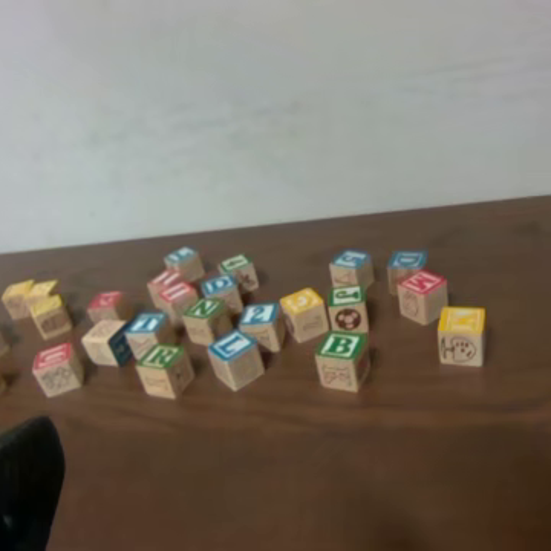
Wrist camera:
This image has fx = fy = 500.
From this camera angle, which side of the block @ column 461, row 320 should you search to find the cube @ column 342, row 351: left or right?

left

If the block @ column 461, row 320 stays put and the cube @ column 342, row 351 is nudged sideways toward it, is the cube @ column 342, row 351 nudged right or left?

right

